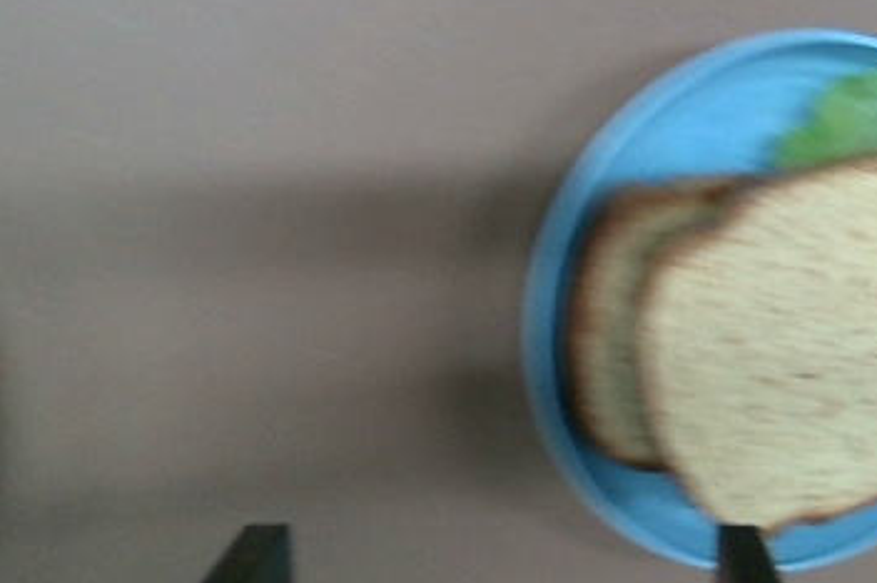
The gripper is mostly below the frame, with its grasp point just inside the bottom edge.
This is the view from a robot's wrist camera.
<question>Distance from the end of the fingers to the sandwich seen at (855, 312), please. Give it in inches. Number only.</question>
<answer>6.0</answer>
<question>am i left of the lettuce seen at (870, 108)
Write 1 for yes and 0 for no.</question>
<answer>1</answer>
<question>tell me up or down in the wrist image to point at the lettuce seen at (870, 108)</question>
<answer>up</answer>
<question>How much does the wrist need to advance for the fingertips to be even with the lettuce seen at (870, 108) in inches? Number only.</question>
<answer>6.7</answer>
